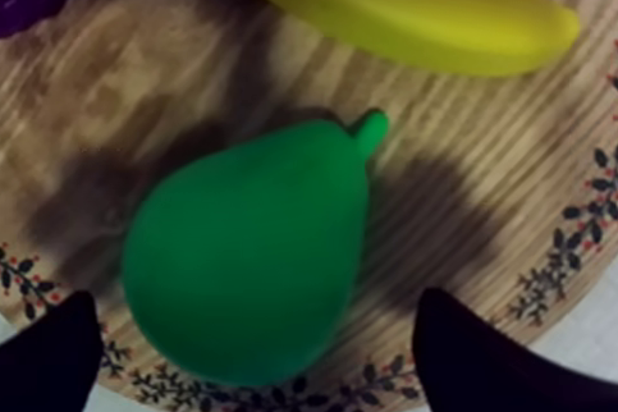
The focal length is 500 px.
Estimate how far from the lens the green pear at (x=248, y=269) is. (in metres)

roughly 0.117 m

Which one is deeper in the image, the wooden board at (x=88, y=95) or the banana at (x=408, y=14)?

the wooden board

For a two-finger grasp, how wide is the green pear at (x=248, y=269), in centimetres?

roughly 6.1 cm

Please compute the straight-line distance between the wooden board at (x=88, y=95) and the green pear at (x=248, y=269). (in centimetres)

roughly 8.5 cm

